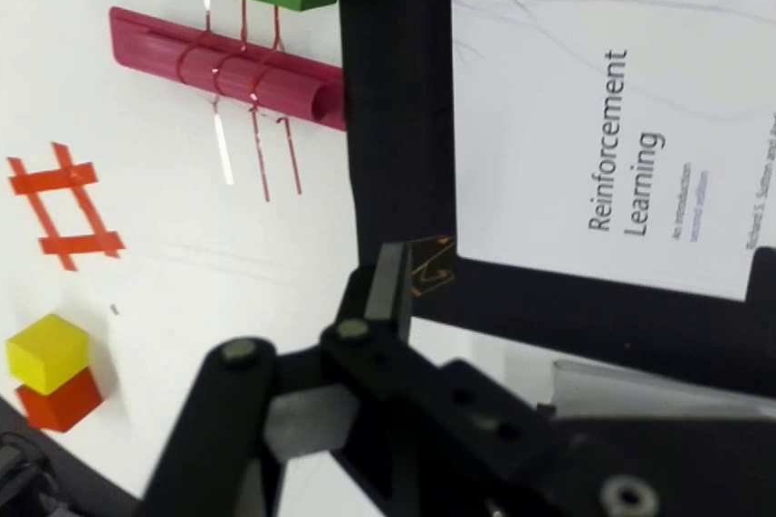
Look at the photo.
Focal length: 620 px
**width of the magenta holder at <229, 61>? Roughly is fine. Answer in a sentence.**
In reality, the magenta holder at <229, 61> is 0.04 meters wide.

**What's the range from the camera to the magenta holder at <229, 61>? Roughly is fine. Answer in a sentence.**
The distance from the camera to the magenta holder at <229, 61> is 0.41 meters.

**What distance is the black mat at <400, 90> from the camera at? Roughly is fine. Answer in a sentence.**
The camera is separated from the black mat at <400, 90> by 0.39 meters.

